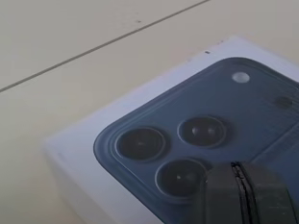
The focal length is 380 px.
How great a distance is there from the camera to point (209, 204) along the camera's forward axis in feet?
0.226

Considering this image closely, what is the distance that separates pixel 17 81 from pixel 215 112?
132 millimetres

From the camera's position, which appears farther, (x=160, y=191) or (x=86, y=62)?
(x=86, y=62)

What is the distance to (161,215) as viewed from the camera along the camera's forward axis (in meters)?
0.103

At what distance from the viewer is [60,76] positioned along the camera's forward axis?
0.225m

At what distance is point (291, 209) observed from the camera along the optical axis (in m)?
0.069

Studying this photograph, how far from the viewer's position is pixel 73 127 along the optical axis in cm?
13.5

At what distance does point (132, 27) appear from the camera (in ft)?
0.862

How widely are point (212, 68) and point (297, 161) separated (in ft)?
0.182

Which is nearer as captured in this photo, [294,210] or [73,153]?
[294,210]

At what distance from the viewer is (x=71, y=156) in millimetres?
127

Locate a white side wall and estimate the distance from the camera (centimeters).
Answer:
(98, 210), 11.4 centimeters

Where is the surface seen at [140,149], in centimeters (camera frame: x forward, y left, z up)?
(12.3, 0.2, -1.2)

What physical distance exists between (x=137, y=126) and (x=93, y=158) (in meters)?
0.019

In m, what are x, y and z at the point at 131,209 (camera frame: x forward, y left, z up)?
(0.107, 0.005, -0.027)

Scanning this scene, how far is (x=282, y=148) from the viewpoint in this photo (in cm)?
12.1

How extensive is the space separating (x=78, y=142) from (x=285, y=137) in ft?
0.228

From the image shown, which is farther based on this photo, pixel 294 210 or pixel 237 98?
pixel 237 98
